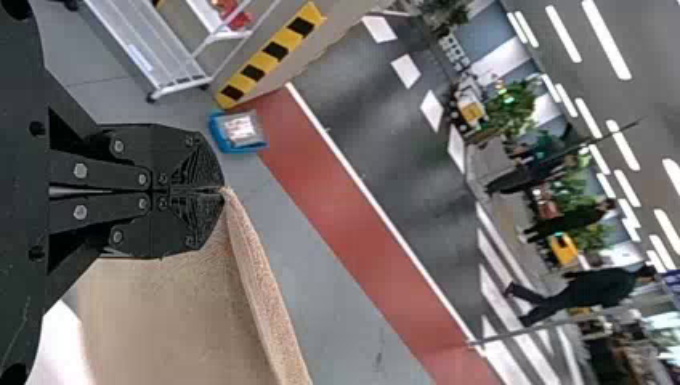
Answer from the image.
The depth at the point at 121,87 is 158 centimetres.
From the camera's viewpoint, the farther of the point at 268,100 and the point at 340,279 is the point at 268,100.
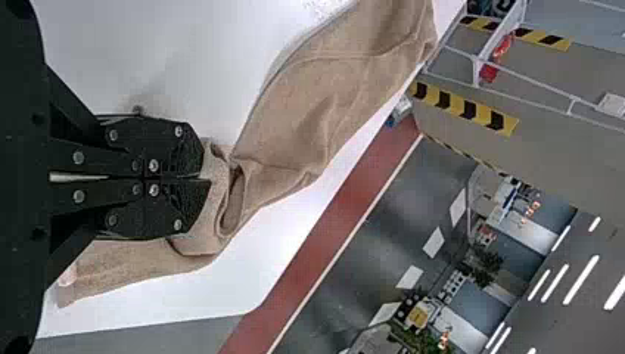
The depth at the towel at 310,117 is 46 centimetres.
From the camera's viewpoint, the farther of the point at 350,266 and the point at 581,310 is the point at 581,310.
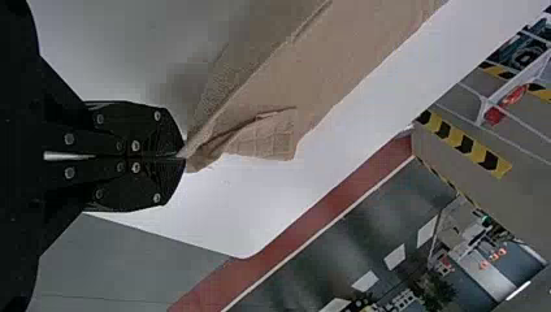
The depth at the point at 178,238 is 47 centimetres.
From the camera's viewpoint, the farther of the point at 415,202 and the towel at 260,130 is the point at 415,202.
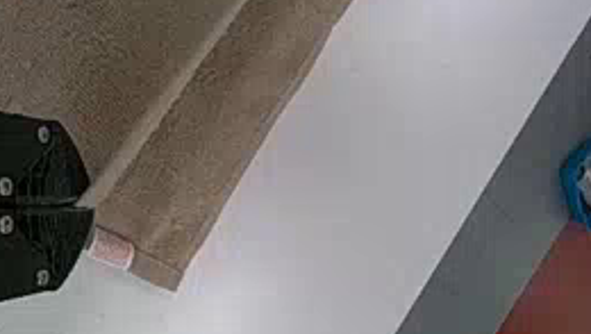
The depth at the point at 398,126 is 40 centimetres.
From the camera's viewpoint, the farther of the point at 310,101 and the small pale tag at 112,248 is the point at 310,101.
